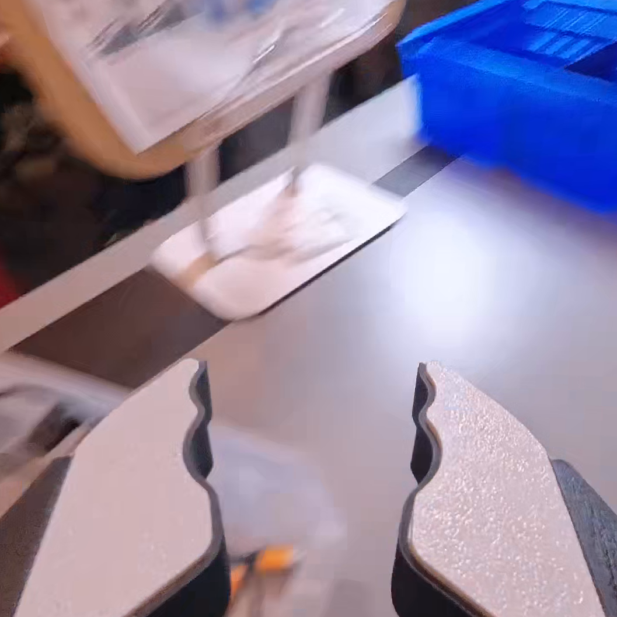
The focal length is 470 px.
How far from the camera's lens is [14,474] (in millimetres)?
332

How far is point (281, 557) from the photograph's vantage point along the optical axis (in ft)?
0.85

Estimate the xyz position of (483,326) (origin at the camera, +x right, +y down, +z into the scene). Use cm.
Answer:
(14.5, 1.9, 38.9)

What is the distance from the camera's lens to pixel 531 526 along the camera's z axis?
2.80 inches

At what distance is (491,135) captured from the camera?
551mm

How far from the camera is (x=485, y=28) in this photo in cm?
64.5

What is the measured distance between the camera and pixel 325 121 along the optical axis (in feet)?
8.20

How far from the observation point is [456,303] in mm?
412

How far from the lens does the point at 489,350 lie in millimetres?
369

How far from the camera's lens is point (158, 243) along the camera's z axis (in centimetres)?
53.4

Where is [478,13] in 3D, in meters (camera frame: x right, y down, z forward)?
(0.200, -0.332, 0.625)
